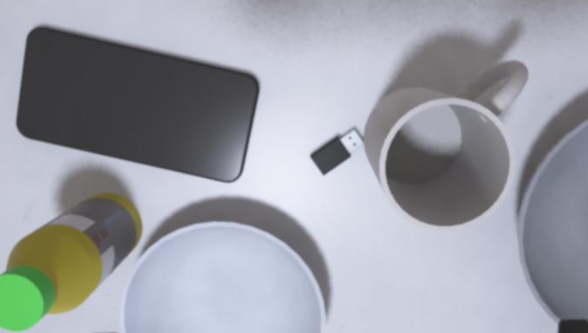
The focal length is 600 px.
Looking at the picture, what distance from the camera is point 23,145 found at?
42.4 cm

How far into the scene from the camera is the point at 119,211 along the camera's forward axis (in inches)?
15.90

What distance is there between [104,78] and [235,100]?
0.088 metres

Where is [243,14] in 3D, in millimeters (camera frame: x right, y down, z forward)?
(-33, -101, 402)

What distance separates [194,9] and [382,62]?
130mm

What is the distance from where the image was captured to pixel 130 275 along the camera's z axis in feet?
1.296

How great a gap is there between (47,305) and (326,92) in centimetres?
21.7

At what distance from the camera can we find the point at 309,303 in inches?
16.18

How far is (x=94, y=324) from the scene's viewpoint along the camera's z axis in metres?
0.447

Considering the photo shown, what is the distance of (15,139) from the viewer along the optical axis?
1.390ft

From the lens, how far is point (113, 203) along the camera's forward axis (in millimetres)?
408

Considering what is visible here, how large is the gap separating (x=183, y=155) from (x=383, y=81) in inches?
5.73

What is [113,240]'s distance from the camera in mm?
374

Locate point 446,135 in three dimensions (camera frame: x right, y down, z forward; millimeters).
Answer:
(104, -21, 407)
